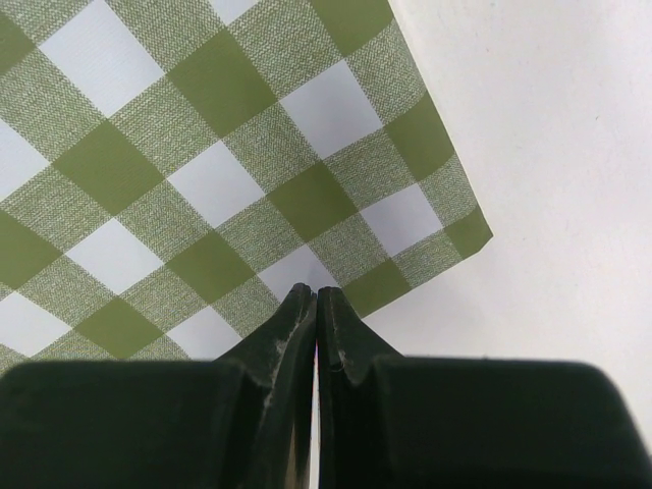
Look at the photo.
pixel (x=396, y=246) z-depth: 168 mm
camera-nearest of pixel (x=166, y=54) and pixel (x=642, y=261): pixel (x=166, y=54)
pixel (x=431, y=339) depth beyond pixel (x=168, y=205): 68 mm
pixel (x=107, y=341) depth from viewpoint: 163 mm
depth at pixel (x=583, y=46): 145 mm
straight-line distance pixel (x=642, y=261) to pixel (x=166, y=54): 251 mm
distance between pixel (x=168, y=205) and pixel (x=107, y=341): 67 mm
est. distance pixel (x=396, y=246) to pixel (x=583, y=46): 101 mm
